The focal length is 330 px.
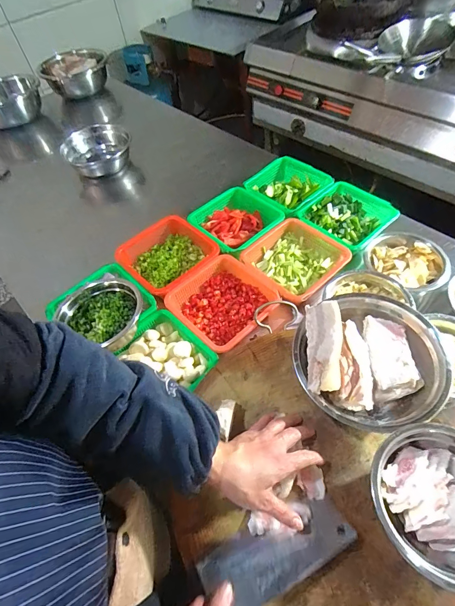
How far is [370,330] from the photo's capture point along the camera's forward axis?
20.02 inches

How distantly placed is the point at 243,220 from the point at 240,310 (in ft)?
0.81

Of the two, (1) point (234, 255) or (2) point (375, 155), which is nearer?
(1) point (234, 255)

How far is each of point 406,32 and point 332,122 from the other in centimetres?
41.0

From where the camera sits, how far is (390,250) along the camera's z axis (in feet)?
2.27

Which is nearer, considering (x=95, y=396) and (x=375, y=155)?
(x=95, y=396)

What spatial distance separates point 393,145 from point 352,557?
1.45 metres

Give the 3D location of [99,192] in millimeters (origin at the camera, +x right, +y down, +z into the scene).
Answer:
(-391, -337, 1022)

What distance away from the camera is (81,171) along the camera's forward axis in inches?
37.17

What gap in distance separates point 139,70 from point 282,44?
2.654ft

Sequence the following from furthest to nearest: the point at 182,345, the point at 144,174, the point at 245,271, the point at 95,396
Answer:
the point at 144,174 > the point at 245,271 > the point at 182,345 > the point at 95,396

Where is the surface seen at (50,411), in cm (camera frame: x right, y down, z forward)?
(-17.1, 10.5, 32.3)

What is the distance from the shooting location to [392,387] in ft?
1.49

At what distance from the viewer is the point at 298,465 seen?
1.298ft

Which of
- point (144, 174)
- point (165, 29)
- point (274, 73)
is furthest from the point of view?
point (165, 29)

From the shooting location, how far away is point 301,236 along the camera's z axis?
2.429 ft

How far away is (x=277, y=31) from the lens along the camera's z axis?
182.8 centimetres

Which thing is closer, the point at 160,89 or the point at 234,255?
the point at 234,255

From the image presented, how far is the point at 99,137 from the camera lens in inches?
40.89

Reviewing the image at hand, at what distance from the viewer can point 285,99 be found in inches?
63.89

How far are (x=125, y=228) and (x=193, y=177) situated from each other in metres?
0.28

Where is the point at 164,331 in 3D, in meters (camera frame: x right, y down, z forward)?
(-0.117, 0.052, 0.619)

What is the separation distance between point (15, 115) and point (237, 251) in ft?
3.42
